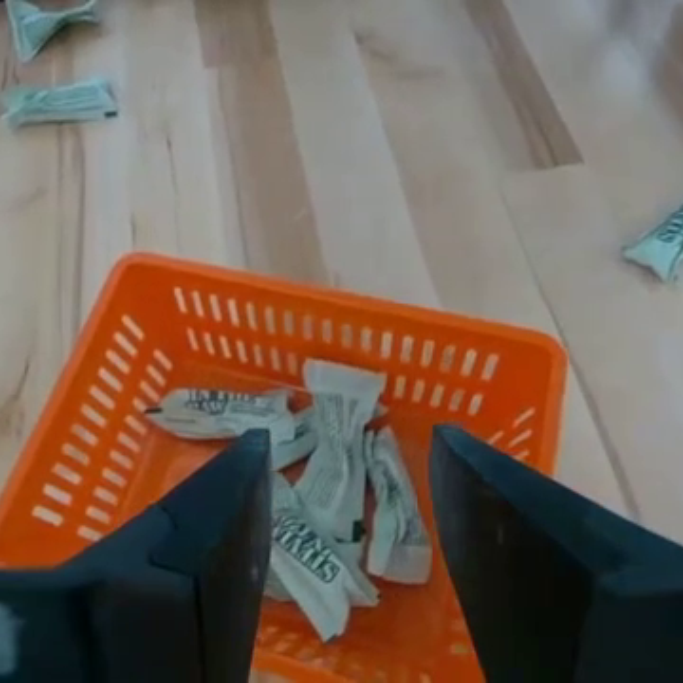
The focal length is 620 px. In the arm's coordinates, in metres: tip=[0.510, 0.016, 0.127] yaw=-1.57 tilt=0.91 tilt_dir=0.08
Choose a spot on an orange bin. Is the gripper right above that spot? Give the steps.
Orange bin: pixel (257, 380)
Where the gripper would land: (365, 576)
Error right in the picture ≈ -0.039 m
Error up in the picture ≈ 0.080 m
Picture right, in the arm's axes = (cos(yaw), sin(yaw)) = (cos(-1.57), sin(-1.57)) = (0.001, -1.000)
Picture up, in the arm's axes = (-sin(yaw), cos(yaw)) = (1.000, 0.001)
Move = error right × picture right + error up × picture up = -0.039 × (0.001, -1.000) + 0.080 × (1.000, 0.001) = (0.080, 0.039) m
Goal = tip + move = (0.510, 0.016) + (0.080, 0.039) = (0.590, 0.055) m
Distance to move = √(0.080² + 0.039²) = 0.089 m
Lined up (within 0.02 m)? 0.089 ≥ 0.02, so no
